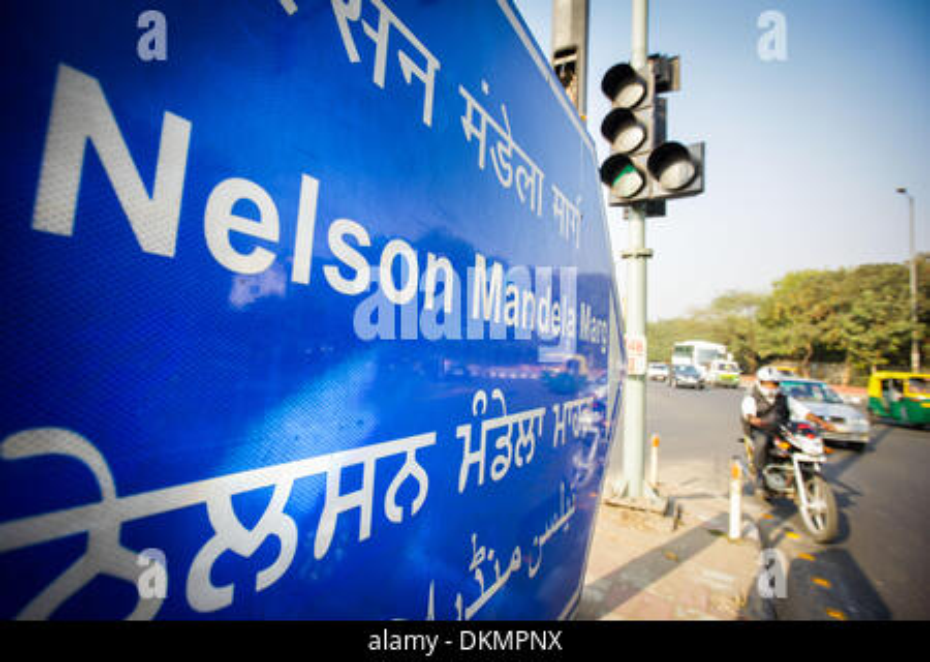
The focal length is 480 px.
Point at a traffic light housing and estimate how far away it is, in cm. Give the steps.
Location: (645, 137)
Edges: (635, 69), (654, 205)
Apparent span = √((654 - 635)² + (205 - 69)²) = 137 px
Physical span ≈ 115.9 cm
Distance from the camera = focal length × physical span / apparent span = 480 × 115.9 / 137 = 406.1 cm
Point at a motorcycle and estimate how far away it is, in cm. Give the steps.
Location: (800, 476)
Edges: (778, 429), (831, 538)
Apparent span = √((831 - 778)² + (538 - 429)²) = 121 px
Physical span ≈ 121.7 cm
Distance from the camera = focal length × physical span / apparent span = 480 × 121.7 / 121 = 482.8 cm
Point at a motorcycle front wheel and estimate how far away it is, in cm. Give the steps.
Location: (821, 509)
Edges: (815, 476), (825, 540)
Apparent span = √((825 - 815)² + (540 - 476)²) = 65 px
Physical span ≈ 60.8 cm
Distance from the camera = focal length × physical span / apparent span = 480 × 60.8 / 65 = 449.0 cm
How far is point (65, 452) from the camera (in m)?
1.19
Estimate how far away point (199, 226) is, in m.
1.29
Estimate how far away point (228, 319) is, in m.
1.32
